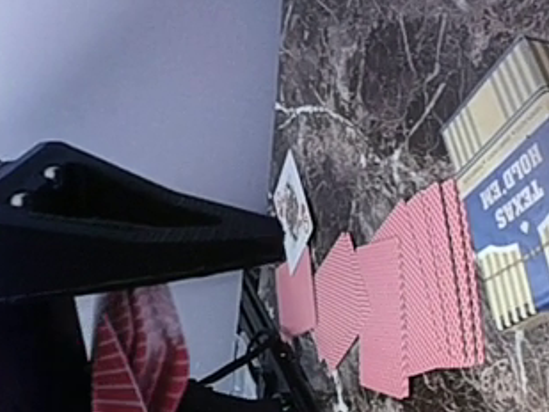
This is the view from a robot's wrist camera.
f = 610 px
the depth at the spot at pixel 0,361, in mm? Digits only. 142
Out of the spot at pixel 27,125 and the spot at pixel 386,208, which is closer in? spot at pixel 386,208
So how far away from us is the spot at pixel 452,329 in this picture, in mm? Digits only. 280
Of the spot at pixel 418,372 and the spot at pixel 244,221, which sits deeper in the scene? spot at pixel 418,372
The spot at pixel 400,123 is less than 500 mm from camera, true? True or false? true
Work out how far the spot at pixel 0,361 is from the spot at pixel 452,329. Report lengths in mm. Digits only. 209
